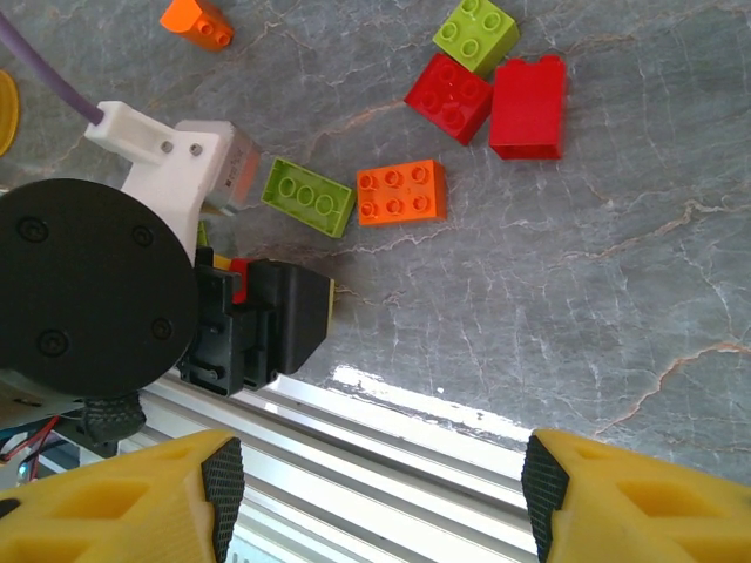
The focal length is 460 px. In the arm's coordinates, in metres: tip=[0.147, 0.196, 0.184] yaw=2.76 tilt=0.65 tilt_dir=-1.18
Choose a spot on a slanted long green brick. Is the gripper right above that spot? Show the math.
Slanted long green brick: at (319, 202)
Going straight down, the gripper lands at: (532, 342)
Offset right in the image ≈ -0.127 m
Offset up in the image ≈ 0.084 m
Image right, in the arm's axes = (cos(yaw), sin(yaw)) = (cos(2.76), sin(2.76)) = (-0.928, 0.372)
Image up, in the arm's axes = (-sin(yaw), cos(yaw)) = (-0.372, -0.928)
Move = offset right × image right + offset up × image up = -0.127 × (-0.928, 0.372) + 0.084 × (-0.372, -0.928) = (0.087, -0.125) m
Target = tip + move = (0.147, 0.196) + (0.087, -0.125) = (0.234, 0.071) m
Length of the move = √(0.087² + (-0.125)²) = 0.152 m
Lined up (within 0.02 m)? 0.152 ≥ 0.02, so no
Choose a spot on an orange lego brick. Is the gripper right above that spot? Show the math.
Orange lego brick: at (400, 192)
Going straight down, the gripper lands at: (532, 342)
Offset right in the image ≈ -0.068 m
Offset up in the image ≈ 0.083 m
Image right, in the arm's axes = (cos(yaw), sin(yaw)) = (cos(2.76), sin(2.76)) = (-0.928, 0.372)
Image up, in the arm's axes = (-sin(yaw), cos(yaw)) = (-0.372, -0.928)
Move = offset right × image right + offset up × image up = -0.068 × (-0.928, 0.372) + 0.083 × (-0.372, -0.928) = (0.032, -0.102) m
Target = tip + move = (0.147, 0.196) + (0.032, -0.102) = (0.179, 0.094) m
Length of the move = √(0.032² + (-0.102)²) = 0.107 m
Lined up (within 0.02 m)? 0.107 ≥ 0.02, so no
